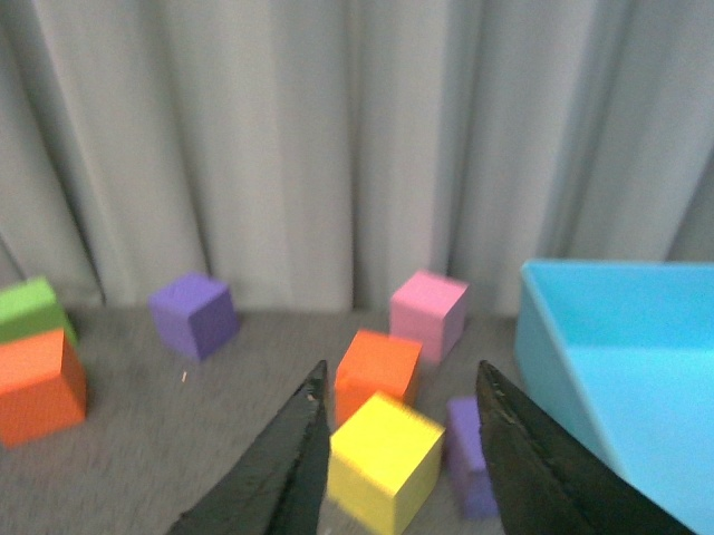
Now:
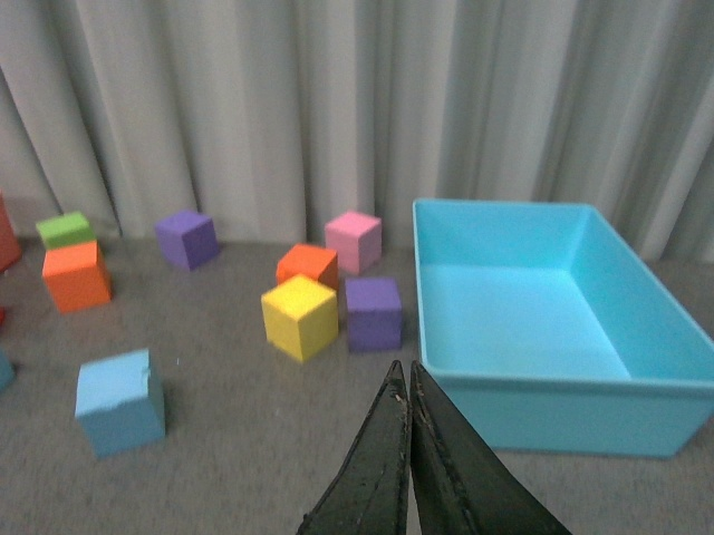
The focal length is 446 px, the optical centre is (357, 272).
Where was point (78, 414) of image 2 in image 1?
out of view
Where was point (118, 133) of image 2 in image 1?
[96, 171]
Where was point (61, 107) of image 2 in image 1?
[14, 136]
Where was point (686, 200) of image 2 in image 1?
out of view
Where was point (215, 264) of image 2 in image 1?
[235, 350]
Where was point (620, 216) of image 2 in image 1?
out of view
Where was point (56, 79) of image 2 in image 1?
[4, 97]
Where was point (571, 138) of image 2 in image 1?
out of view
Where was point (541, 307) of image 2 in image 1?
out of view
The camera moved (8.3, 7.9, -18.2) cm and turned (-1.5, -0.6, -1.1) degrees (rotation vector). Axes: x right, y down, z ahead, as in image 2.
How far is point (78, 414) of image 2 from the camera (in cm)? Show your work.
Match in image 1: out of view, so can't triangulate
Depth ≈ 35.3 cm
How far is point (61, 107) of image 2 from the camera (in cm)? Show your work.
Match in image 1: (14, 136)
Lens distortion: small
Corrected for the turn = (14, 136) rotated by (1.5, 0.6, 1.1) degrees = (21, 118)
Shift in x = 21 - 61 = -40 px
Pixels from centre = 21 - 357 = -336 px
Depth = (focal length * move right - pixels from centre * move ahead) / shift = (446 * 8.3 - (-336) * (-18.2)) / (-40) = (3701.8 - 6115.2) / (-40) = -2413.4 / (-40) = 60.3 cm
